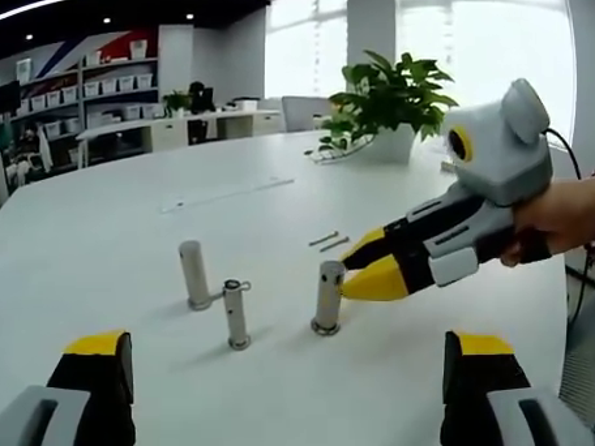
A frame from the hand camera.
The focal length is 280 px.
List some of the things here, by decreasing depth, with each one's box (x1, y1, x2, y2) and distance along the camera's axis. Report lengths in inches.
- white storage box: [136, 73, 153, 90]; 169.7 in
- white storage box: [119, 76, 134, 93]; 161.4 in
- white storage box: [129, 39, 147, 60]; 159.2 in
- white storage box: [102, 78, 117, 95]; 152.8 in
- white storage box: [44, 121, 61, 140]; 137.1 in
- green potted plant: [163, 91, 191, 116]; 121.9 in
- white desk: [77, 110, 283, 168]; 106.2 in
- green potted plant: [318, 51, 458, 163]; 29.2 in
- metal cylinder: [179, 240, 213, 310]; 9.6 in
- metal cylinder: [222, 279, 251, 351]; 8.0 in
- metal cylinder: [311, 261, 346, 335]; 7.8 in

